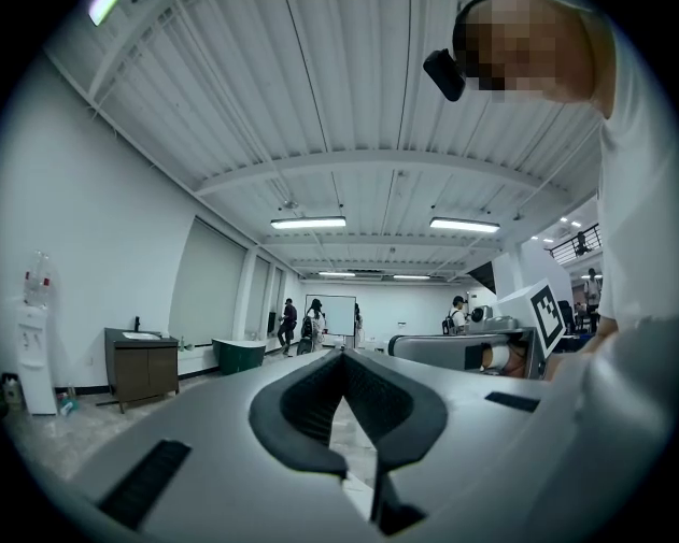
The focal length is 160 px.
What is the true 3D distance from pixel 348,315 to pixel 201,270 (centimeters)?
around 321.3 centimeters
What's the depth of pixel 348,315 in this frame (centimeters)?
around 374.6 centimeters
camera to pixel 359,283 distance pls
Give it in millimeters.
around 4804 millimeters
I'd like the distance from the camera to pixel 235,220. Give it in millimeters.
around 2843 millimeters
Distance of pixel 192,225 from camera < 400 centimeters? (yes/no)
yes
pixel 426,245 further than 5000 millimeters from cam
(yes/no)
no
